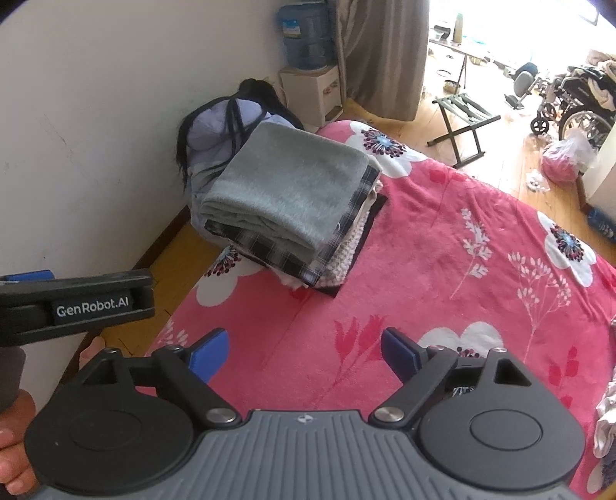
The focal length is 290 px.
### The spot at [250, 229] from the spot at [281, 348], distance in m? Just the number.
0.19

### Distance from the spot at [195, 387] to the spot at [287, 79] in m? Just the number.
1.37

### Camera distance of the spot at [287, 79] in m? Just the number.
1.11

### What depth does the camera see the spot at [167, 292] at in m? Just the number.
0.99

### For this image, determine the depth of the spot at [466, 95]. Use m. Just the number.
1.07

